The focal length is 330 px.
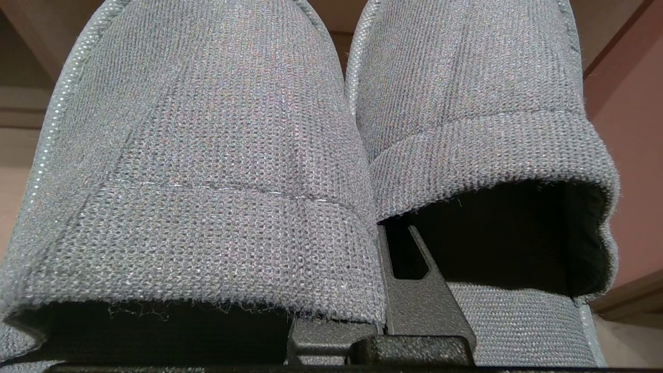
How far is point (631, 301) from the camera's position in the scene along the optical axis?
65.4 cm

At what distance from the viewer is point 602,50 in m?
0.706

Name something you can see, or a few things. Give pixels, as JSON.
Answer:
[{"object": "slippers", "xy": [331, 155]}]

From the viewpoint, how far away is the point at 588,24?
74.3 cm

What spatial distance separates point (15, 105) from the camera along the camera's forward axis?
2.657 feet

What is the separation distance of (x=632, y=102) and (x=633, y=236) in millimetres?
263

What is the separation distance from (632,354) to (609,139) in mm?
444

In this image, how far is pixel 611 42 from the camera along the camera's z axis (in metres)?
0.688

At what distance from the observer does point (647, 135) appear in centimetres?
62.3

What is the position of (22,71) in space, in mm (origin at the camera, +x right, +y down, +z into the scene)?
(-816, -300, 869)

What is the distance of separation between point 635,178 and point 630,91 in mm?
174

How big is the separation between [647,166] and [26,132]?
55.63 inches

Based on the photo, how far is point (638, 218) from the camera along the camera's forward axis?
635 mm

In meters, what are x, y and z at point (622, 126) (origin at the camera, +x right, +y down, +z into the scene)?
(0.591, -0.122, 0.673)

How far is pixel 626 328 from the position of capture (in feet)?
2.290
